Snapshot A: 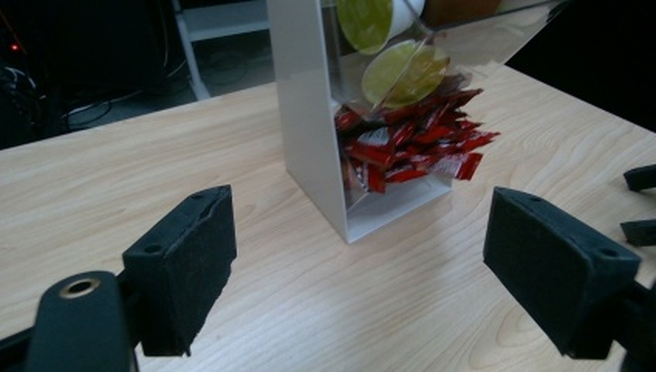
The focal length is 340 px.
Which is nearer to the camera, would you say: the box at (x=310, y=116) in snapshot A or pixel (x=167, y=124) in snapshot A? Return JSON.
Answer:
{"value": "box at (x=310, y=116) in snapshot A"}
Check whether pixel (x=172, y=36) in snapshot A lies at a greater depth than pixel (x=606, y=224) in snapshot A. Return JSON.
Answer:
{"value": true}
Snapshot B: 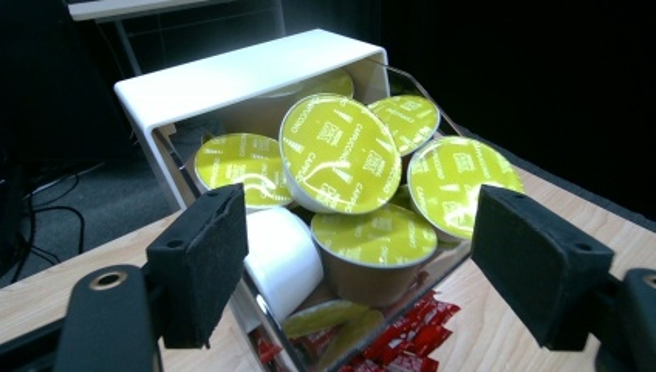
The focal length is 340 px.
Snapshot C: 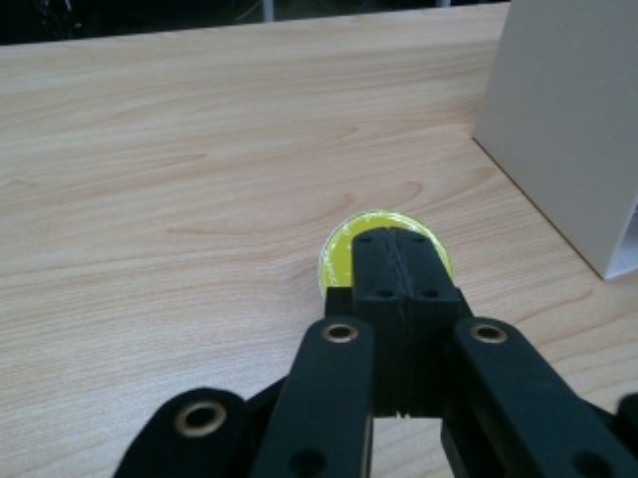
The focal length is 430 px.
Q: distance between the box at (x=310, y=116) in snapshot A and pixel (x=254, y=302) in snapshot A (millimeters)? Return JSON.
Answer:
{"value_mm": 157}
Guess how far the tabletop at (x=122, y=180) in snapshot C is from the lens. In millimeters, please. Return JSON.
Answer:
{"value_mm": 252}
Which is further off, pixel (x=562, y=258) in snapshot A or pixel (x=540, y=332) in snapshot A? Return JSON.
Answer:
{"value": "pixel (x=540, y=332) in snapshot A"}
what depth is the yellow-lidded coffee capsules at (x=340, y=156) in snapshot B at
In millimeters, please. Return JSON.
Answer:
{"value_mm": 133}
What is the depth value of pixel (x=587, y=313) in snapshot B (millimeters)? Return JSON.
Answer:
{"value_mm": 67}
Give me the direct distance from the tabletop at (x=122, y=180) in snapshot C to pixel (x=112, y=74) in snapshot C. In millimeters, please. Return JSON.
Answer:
{"value_mm": 123}
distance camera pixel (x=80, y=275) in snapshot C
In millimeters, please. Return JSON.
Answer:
{"value_mm": 208}
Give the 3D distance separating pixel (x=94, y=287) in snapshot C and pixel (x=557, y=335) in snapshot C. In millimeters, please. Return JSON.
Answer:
{"value_mm": 210}
